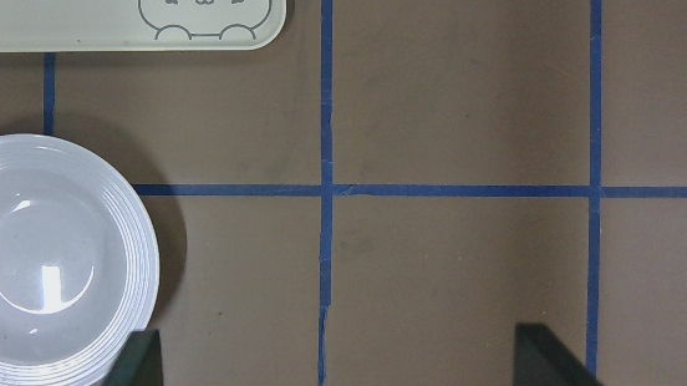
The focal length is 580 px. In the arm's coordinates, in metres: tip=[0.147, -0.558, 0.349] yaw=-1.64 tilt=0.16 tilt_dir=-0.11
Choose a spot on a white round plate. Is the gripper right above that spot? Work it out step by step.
White round plate: pixel (26, 265)
Going straight down, the gripper lands at: (304, 217)
Offset right in the picture ~ -0.244 m
Offset up in the picture ~ -0.037 m
Picture right, in the arm's axes = (cos(yaw), sin(yaw)) = (cos(-1.64), sin(-1.64)) = (-0.069, -0.998)
Picture up, in the arm's axes = (-sin(yaw), cos(yaw)) = (0.998, -0.069)
Move = offset right * picture right + offset up * picture up = -0.244 * (-0.069, -0.998) + (-0.037) * (0.998, -0.069) = (-0.020, 0.246) m
New position = tip + move = (0.147, -0.558) + (-0.020, 0.246) = (0.127, -0.312) m
Length of the move = sqrt((-0.020)**2 + 0.246**2) = 0.247 m
Lined up (within 0.02 m)? 0.247 >= 0.02, so no
